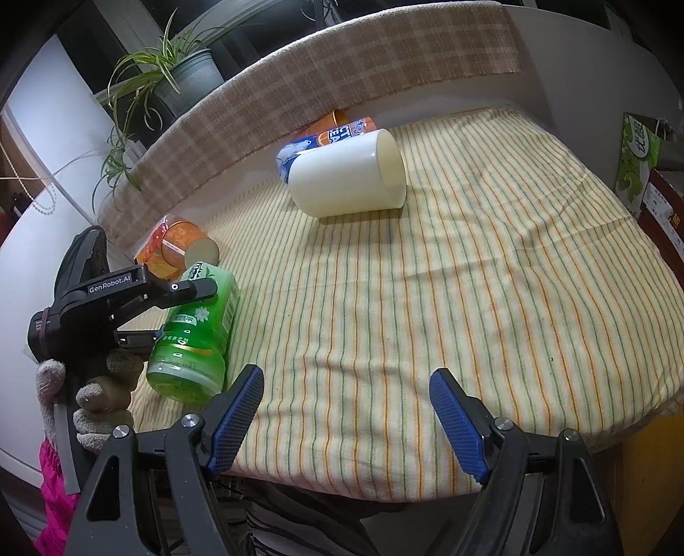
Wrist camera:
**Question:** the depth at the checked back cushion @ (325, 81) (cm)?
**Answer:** ~27.4 cm

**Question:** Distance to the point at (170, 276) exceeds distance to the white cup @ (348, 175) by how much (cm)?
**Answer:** ~17.9 cm

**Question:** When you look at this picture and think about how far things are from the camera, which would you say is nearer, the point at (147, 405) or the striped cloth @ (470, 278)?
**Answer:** the striped cloth @ (470, 278)

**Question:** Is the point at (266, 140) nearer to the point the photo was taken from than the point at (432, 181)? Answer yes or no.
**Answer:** no

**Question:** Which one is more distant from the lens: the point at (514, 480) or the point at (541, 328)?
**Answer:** the point at (541, 328)

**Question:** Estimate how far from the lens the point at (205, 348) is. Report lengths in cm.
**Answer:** ~17.7 cm

